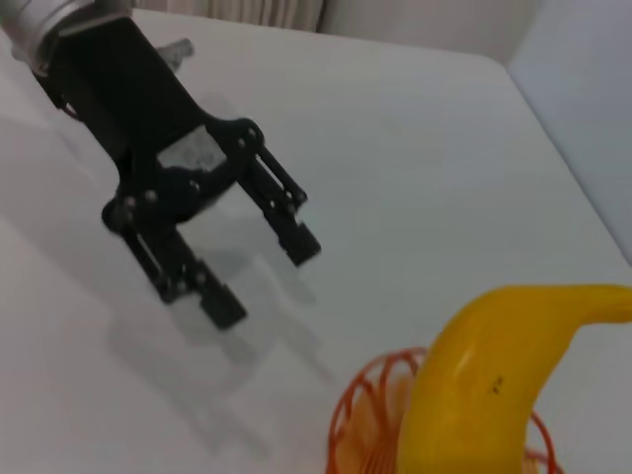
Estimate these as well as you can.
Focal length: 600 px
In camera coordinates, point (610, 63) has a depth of 52.8 cm.
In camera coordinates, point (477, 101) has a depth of 59.3 cm.
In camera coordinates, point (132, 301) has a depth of 35.1 cm.
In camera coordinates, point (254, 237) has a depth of 40.6 cm.
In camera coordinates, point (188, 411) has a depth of 31.7 cm.
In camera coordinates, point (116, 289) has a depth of 35.4 cm.
